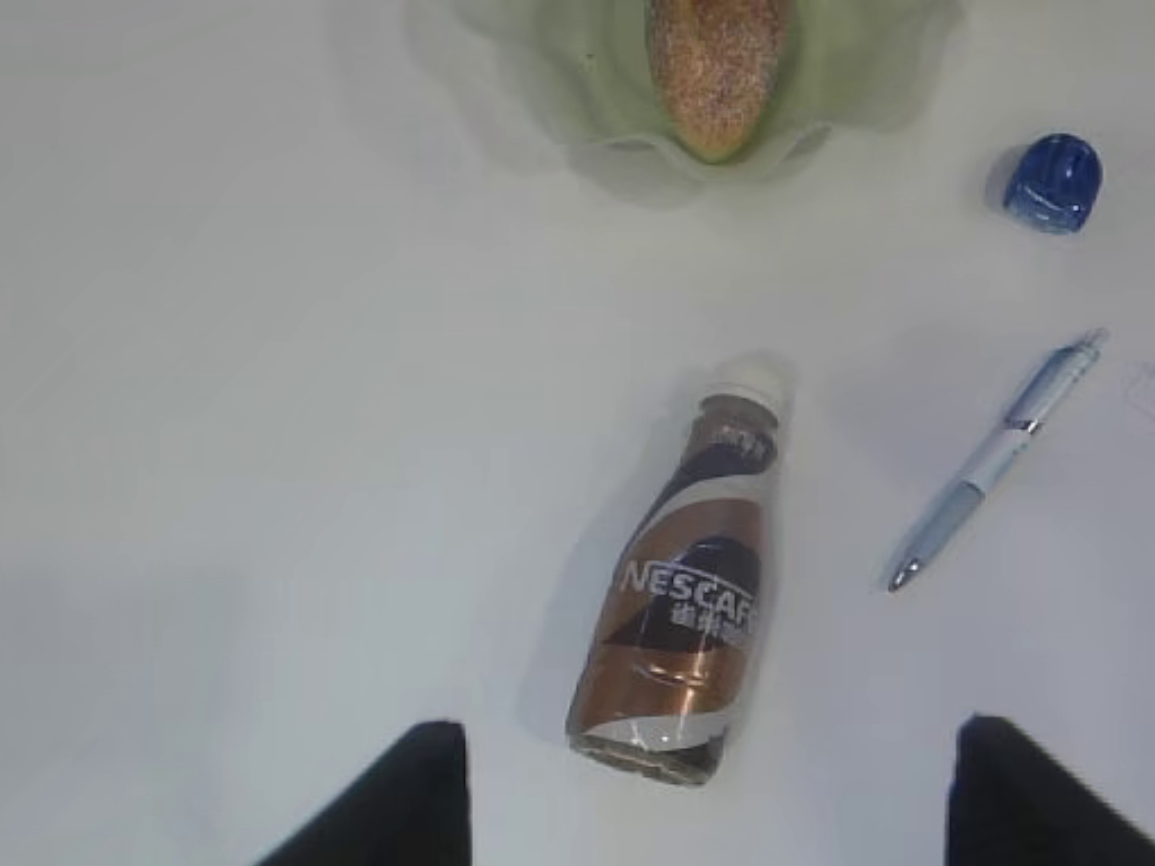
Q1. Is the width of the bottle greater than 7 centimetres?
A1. No.

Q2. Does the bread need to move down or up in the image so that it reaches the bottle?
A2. Down.

